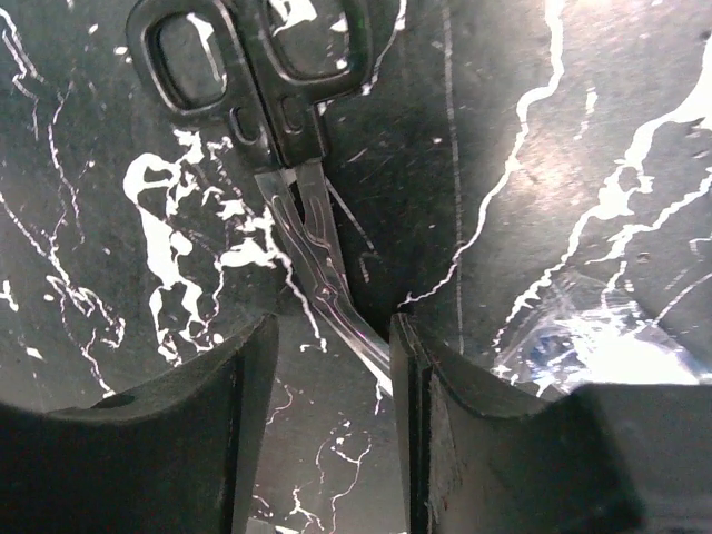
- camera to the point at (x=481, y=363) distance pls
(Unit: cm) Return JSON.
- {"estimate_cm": 15.5}
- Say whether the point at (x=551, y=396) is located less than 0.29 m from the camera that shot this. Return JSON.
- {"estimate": true}
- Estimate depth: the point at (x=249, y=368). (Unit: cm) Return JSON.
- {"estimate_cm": 10.2}
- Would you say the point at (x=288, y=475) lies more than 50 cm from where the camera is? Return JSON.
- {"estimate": false}
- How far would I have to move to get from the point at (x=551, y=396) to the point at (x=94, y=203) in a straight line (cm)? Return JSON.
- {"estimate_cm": 17.3}
